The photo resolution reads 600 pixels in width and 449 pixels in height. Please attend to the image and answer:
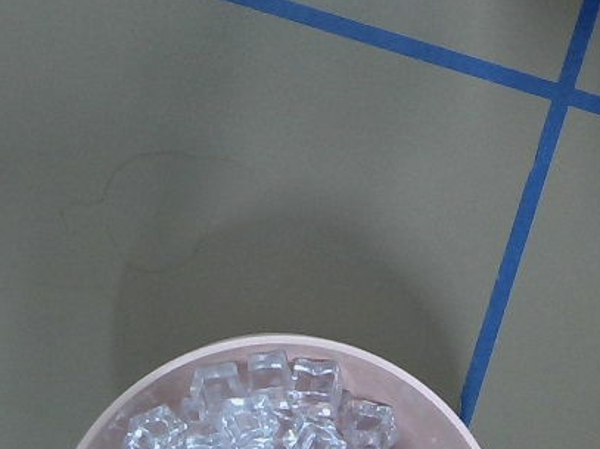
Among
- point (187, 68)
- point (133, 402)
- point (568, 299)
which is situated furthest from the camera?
point (568, 299)

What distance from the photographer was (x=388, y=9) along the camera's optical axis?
1.226 ft

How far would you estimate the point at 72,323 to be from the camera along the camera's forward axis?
37.1 cm

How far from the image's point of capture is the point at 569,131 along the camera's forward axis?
1.267 feet

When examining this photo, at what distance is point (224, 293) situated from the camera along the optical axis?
37.6 cm

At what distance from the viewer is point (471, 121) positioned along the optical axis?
15.01 inches

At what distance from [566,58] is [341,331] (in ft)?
0.643

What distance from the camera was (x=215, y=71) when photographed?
0.368m

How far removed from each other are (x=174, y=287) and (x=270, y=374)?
7.7 cm

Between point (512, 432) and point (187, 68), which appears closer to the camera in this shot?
point (187, 68)

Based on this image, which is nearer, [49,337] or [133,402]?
[133,402]

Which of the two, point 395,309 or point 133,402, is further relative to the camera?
point 395,309

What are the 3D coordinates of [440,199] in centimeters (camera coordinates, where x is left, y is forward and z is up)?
(-7.7, 38.3, 1.4)

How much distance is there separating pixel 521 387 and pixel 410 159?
143 millimetres

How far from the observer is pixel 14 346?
0.369 metres

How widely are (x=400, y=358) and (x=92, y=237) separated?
18.3 centimetres

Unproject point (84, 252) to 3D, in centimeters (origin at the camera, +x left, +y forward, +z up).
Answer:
(11.8, 36.9, -1.5)

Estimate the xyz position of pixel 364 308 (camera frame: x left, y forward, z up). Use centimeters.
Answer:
(-3.6, 38.3, -4.7)

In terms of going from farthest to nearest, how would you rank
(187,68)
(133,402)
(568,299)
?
(568,299) → (187,68) → (133,402)

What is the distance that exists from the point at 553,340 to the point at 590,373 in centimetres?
2.8

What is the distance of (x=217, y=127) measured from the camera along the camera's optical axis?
370 millimetres

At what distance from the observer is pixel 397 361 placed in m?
0.387

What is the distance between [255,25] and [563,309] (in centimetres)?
23.3
